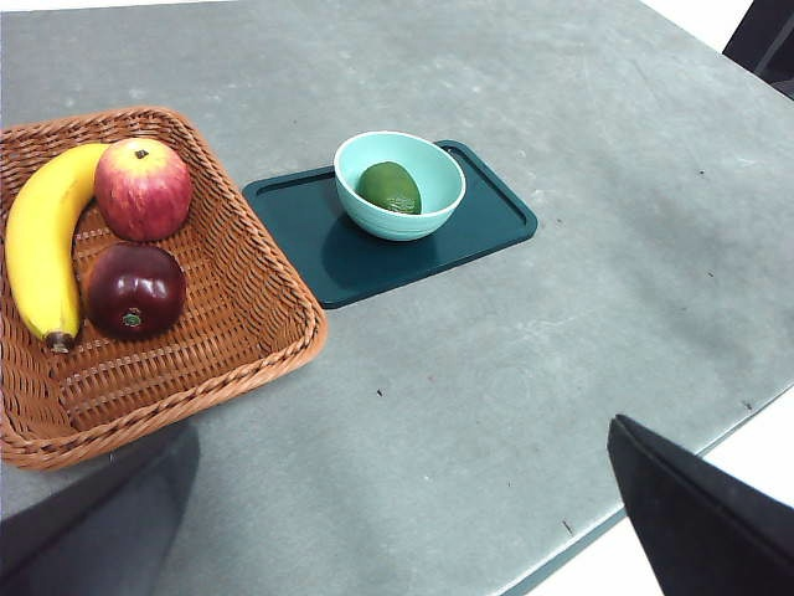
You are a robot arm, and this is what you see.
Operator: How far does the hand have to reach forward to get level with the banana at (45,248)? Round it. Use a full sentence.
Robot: Measured along the approach axis, the fingertips are short of the banana at (45,248) by 27 centimeters.
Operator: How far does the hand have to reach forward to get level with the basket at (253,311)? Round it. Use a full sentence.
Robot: Measured along the approach axis, the fingertips are short of the basket at (253,311) by 29 centimeters.
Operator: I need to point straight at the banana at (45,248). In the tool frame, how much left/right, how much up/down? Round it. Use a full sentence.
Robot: The gripper should go 25 centimeters to the left and 3 centimeters down.
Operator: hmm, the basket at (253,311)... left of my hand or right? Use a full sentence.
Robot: To grasp the basket at (253,311), the jaws have to slide left.
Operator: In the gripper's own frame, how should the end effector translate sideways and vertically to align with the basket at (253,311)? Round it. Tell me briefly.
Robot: Move 11 centimeters to the left and 8 centimeters down.
